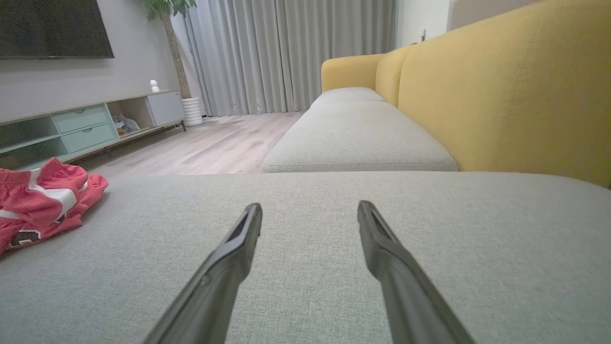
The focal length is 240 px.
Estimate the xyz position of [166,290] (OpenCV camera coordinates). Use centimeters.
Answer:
(-14.1, 10.1, 23.7)

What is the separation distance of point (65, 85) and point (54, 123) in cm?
63.6

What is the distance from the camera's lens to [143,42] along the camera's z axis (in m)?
2.724

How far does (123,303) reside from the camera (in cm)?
22.9

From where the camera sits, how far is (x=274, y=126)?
2.792 metres

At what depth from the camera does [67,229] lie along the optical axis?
0.352 meters

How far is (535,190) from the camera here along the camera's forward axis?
1.155ft

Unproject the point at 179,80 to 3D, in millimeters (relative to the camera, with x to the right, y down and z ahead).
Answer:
(-1673, -1473, 3094)

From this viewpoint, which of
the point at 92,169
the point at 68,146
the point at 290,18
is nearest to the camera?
the point at 68,146

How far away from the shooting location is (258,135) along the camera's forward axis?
2461 millimetres

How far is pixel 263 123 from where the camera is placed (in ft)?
10.085

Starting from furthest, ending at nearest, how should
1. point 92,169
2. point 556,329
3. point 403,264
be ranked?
point 92,169 → point 556,329 → point 403,264

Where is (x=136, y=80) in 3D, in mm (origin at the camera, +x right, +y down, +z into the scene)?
(-1940, -1271, 2642)

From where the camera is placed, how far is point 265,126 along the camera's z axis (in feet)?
9.318

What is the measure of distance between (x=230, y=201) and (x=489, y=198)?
39.1 centimetres

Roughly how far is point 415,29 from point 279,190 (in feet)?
8.484

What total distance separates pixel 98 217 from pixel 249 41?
12.372 ft

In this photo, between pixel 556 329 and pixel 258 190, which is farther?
pixel 258 190

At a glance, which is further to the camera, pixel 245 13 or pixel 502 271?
pixel 245 13

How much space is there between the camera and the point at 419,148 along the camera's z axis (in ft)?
2.156

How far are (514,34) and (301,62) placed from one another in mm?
3368

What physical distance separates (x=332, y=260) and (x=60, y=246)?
38.5 centimetres

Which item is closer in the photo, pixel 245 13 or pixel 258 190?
pixel 258 190
